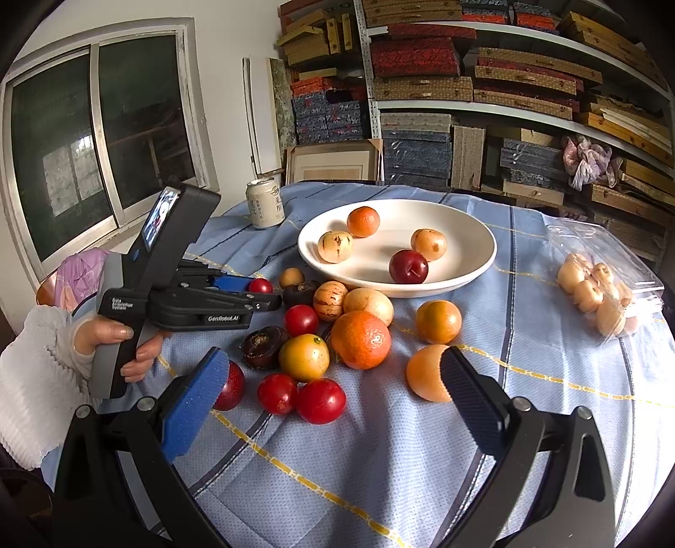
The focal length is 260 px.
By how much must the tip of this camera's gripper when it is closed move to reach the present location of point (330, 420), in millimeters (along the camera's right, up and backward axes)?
(-3, -57, -21)

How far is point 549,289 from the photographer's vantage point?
0.24 meters

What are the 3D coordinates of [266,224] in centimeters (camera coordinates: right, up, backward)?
(-12.6, 10.1, -47.1)

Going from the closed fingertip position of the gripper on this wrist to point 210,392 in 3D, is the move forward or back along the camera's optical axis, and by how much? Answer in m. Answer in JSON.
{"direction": "back", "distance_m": 0.041}

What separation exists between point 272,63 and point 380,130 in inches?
35.54

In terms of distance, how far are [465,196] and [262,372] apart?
1.878ft

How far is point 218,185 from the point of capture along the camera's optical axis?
1.35m

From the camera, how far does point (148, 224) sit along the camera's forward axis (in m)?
0.17

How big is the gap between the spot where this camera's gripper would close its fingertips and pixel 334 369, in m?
0.08

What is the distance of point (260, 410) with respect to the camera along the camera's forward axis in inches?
6.79

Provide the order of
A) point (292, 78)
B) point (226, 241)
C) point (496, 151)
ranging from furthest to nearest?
point (292, 78) → point (496, 151) → point (226, 241)

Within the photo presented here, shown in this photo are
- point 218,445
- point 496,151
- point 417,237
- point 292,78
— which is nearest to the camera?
point 218,445

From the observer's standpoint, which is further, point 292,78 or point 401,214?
point 292,78

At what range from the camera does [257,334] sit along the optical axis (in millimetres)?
216

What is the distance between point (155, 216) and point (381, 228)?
1.055 ft

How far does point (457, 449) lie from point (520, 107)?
4.544 ft

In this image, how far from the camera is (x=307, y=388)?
160 mm

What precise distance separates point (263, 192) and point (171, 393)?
1.389 feet

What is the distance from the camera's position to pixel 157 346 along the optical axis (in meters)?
0.18

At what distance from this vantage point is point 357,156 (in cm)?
135.3

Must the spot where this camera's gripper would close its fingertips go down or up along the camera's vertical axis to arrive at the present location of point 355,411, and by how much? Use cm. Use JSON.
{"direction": "down", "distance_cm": 5.7}

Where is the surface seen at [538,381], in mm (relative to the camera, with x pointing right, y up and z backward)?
(170, -86, -151)

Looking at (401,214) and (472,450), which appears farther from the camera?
(401,214)

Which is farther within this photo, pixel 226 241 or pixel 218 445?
pixel 226 241

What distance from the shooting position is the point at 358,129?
140.0 centimetres

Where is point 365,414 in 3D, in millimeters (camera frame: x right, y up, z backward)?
(22, -94, -160)

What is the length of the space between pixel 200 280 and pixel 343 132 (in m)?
1.54
